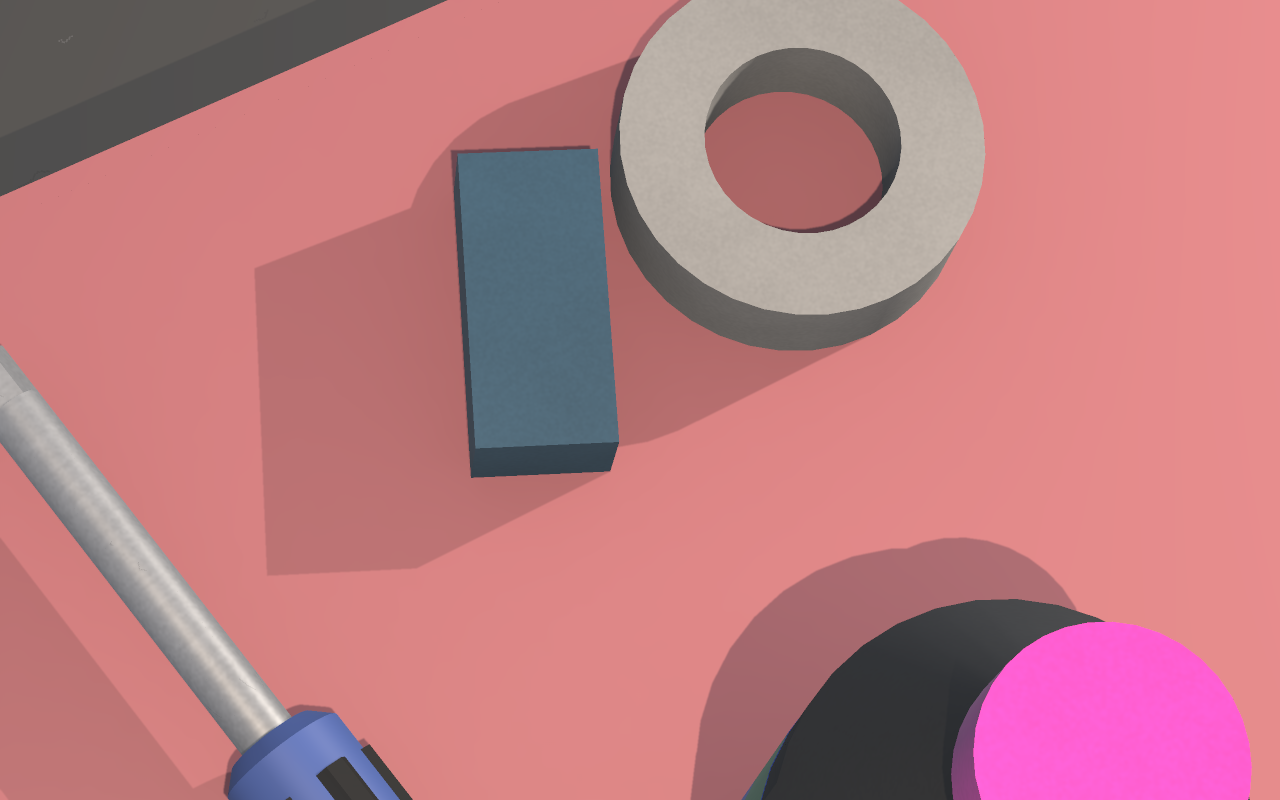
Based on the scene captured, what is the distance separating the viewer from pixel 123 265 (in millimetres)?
532

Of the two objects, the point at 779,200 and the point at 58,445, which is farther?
the point at 779,200

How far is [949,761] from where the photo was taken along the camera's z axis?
36.7cm

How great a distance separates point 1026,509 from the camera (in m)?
0.534

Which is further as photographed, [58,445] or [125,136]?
[125,136]

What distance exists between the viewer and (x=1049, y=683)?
1.148 feet

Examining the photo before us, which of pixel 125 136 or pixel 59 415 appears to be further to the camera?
pixel 125 136

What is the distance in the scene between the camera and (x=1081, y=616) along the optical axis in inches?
15.90

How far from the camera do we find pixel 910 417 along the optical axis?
53.7 centimetres

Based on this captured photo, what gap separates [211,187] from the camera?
0.537 meters

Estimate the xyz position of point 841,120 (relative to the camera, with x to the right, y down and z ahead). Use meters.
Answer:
(0.034, -0.047, 0.551)

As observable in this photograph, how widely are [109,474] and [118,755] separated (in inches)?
1.78

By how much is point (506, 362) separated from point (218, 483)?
0.166 ft

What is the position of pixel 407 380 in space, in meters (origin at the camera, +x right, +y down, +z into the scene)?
(-0.038, -0.003, 0.531)

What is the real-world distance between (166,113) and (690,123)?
1.159ft

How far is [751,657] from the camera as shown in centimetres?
52.3

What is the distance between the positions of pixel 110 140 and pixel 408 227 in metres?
0.330
